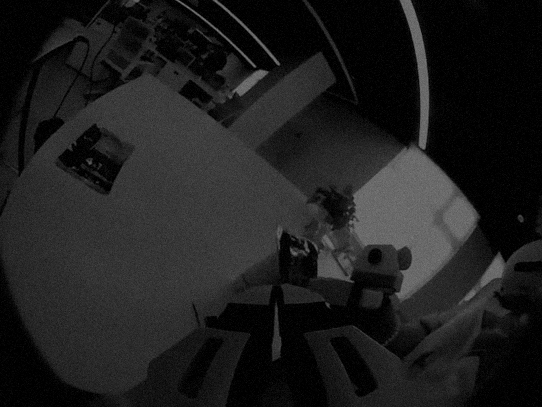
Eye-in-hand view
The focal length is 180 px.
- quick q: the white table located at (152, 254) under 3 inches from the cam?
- No.
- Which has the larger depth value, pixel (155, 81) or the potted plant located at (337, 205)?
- The potted plant located at (337, 205).
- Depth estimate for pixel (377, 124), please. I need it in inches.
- Around 106.6 inches.
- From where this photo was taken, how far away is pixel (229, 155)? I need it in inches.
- Around 30.0 inches.
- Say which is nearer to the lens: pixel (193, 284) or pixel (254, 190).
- Pixel (193, 284).
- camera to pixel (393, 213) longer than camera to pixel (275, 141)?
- No.
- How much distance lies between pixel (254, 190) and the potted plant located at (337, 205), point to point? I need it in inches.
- Around 27.0 inches.
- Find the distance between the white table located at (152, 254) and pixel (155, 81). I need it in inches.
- Around 36.1 inches.
